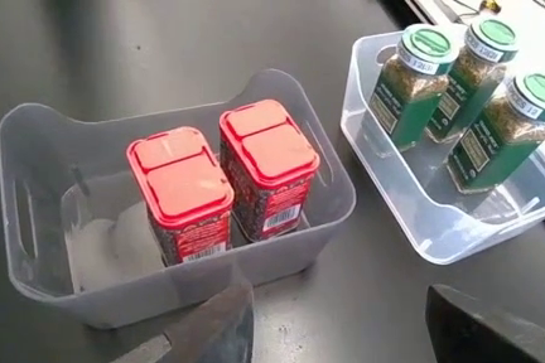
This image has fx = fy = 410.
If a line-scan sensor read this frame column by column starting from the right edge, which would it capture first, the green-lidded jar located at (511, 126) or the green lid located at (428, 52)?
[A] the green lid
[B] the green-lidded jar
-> [B] the green-lidded jar
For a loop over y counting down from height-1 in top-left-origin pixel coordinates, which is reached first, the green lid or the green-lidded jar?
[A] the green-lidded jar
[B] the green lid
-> [A] the green-lidded jar
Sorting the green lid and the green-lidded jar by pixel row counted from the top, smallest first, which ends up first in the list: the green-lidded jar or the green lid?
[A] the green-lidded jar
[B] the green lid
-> [B] the green lid
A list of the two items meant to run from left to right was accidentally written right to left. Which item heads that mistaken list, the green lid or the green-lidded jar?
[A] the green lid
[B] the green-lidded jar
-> [B] the green-lidded jar
